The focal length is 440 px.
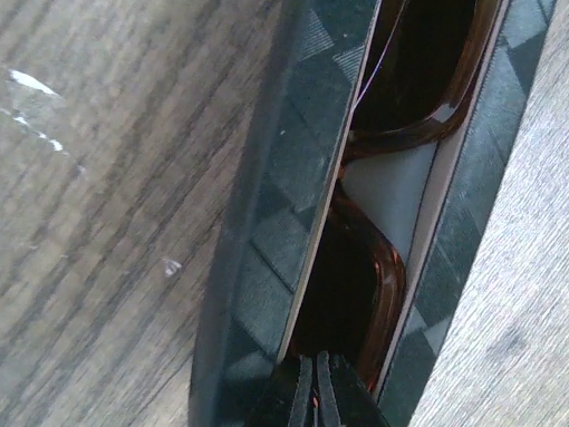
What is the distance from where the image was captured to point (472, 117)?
0.256 feet

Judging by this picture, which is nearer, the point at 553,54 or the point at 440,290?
the point at 440,290

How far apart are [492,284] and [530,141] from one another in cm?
5.1

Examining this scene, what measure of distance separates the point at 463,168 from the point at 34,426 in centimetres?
14.9

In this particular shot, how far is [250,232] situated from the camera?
7.8cm

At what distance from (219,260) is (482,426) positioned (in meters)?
0.13

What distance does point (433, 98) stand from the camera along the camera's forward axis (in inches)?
3.54

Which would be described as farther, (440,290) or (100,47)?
(100,47)

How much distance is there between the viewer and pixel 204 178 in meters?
0.13

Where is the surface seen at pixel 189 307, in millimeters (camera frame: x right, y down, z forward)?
(-30, 30, 139)

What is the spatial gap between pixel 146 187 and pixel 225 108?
33 millimetres

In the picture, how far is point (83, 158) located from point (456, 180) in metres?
0.10

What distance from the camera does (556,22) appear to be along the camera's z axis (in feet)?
0.44

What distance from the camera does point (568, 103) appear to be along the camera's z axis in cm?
14.0

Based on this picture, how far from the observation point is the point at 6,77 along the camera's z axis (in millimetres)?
124

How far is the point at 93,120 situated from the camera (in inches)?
5.02

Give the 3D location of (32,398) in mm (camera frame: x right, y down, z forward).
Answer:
(-78, 58, 139)

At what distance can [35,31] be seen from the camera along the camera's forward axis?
122 mm

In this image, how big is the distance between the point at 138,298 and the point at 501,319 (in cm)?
12.4

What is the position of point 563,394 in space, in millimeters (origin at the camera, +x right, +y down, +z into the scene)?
(108, 70, 159)

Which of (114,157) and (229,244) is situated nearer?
(229,244)
